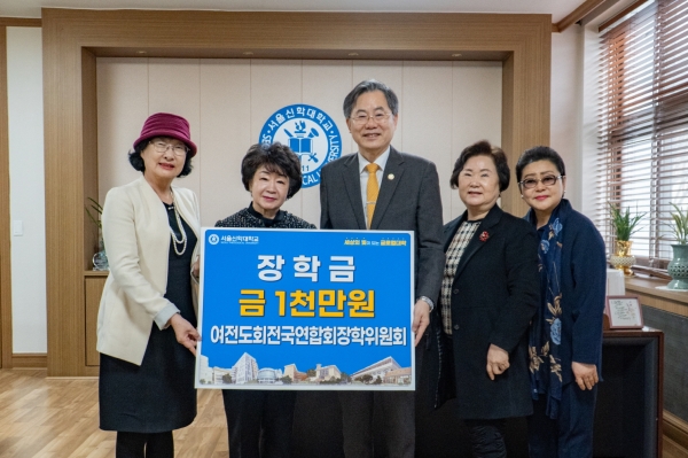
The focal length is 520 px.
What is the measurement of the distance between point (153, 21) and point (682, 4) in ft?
11.6

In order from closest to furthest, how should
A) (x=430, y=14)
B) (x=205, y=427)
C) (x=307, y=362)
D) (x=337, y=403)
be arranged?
(x=307, y=362)
(x=337, y=403)
(x=205, y=427)
(x=430, y=14)

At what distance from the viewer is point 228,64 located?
424cm

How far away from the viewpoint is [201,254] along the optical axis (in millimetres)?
1571

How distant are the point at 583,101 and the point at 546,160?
2.83m

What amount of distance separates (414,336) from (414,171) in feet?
1.66

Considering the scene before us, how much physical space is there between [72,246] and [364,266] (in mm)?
3165

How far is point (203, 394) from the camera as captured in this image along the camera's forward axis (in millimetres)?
3676

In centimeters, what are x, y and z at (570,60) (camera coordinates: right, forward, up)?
(184, 426, 137)

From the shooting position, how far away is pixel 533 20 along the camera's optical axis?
3943mm

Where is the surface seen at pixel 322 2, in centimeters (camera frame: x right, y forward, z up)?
(-15, 380, 164)

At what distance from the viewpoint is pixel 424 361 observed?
6.17 ft

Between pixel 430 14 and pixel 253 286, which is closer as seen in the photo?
pixel 253 286

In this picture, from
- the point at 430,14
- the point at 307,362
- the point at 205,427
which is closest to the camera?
the point at 307,362

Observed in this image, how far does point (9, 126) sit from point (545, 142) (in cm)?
421

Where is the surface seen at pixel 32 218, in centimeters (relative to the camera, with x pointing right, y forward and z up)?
(-250, 421, 8)

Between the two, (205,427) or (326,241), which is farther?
(205,427)

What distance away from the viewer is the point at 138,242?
1.64 metres

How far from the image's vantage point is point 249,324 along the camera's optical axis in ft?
5.07

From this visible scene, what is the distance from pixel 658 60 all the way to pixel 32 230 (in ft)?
15.6

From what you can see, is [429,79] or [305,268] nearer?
[305,268]

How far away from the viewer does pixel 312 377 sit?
1.53m

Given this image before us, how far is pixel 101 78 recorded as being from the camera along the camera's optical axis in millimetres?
4230
